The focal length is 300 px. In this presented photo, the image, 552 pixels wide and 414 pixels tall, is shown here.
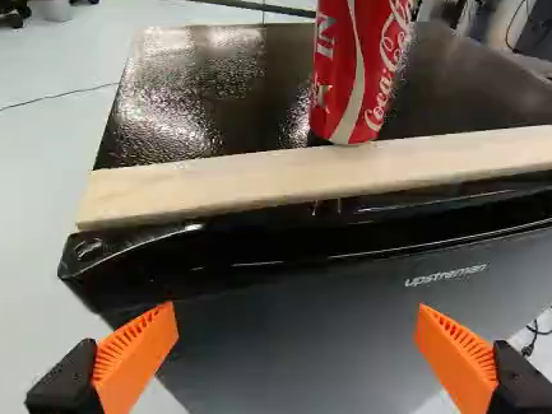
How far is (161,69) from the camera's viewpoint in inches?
14.15

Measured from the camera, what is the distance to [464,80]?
343 mm

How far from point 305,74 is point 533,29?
3.479 metres

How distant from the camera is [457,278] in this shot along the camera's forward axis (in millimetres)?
230

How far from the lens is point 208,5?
163.96 inches

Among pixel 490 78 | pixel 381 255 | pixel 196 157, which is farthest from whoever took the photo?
pixel 490 78

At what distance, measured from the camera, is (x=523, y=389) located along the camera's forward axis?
10.1cm

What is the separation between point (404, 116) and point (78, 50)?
10.765 ft

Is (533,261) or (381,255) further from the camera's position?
(533,261)

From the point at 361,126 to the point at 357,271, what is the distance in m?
0.105

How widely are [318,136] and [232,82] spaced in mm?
135

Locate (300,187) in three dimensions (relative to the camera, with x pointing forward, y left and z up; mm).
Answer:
(199, -16, 12)

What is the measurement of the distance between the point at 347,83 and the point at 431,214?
0.103 metres

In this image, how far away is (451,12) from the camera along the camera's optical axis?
2941 mm

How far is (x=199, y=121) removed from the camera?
0.275 metres

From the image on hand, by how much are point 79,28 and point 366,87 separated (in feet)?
13.090

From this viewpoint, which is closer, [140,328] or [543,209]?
[140,328]

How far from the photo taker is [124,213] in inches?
7.39

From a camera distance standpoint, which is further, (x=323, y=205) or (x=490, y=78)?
(x=490, y=78)

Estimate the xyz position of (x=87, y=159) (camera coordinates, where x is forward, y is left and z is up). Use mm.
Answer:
(1583, 901, 218)

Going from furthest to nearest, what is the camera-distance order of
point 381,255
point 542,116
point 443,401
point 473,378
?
point 443,401, point 542,116, point 381,255, point 473,378

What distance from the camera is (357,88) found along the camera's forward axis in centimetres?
20.7

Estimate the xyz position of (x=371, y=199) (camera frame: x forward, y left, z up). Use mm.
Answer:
(201, -64, 5)
